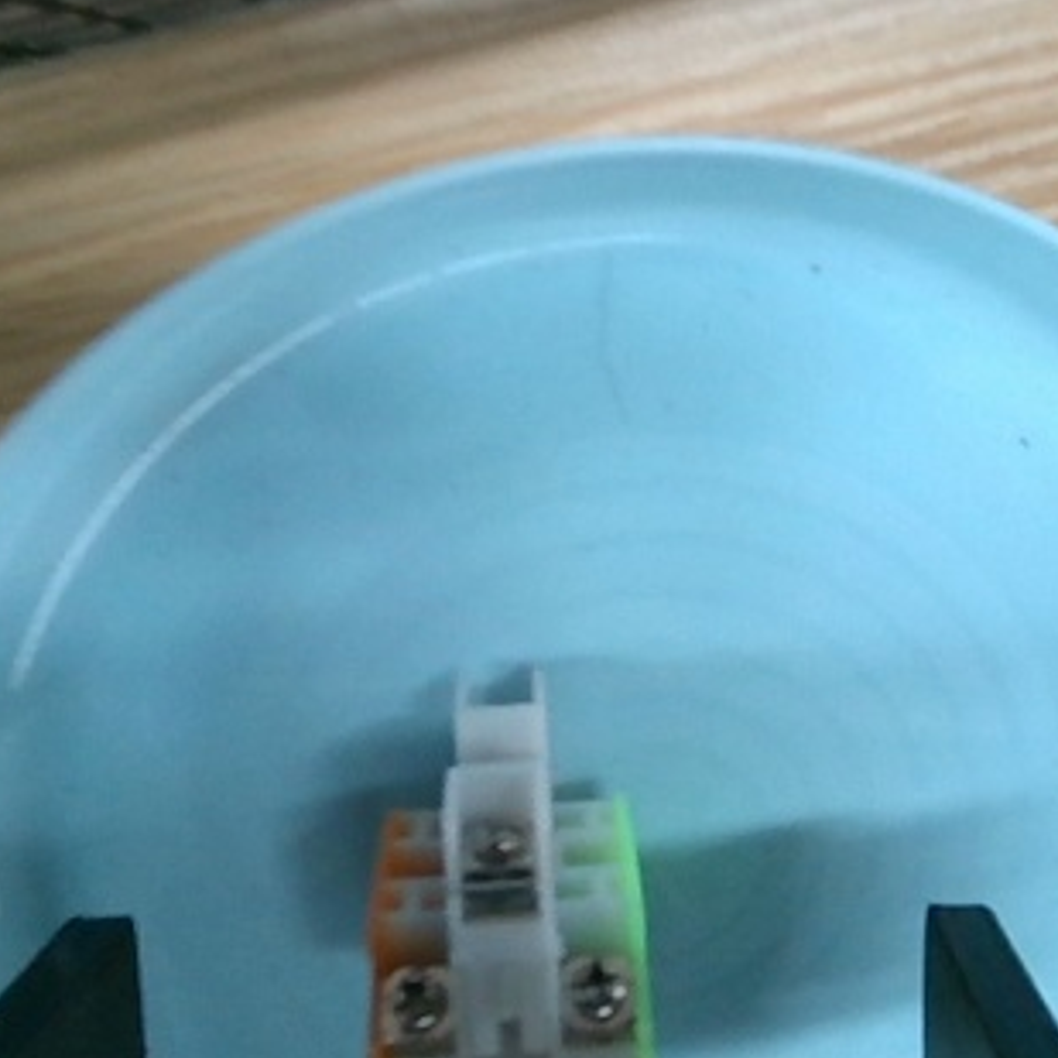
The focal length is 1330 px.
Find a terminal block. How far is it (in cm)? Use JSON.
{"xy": [508, 974], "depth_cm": 13.5}
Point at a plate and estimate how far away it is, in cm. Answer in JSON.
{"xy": [888, 597], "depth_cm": 16.9}
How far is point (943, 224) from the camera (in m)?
0.148
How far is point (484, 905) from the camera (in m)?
0.136
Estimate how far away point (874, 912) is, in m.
0.180
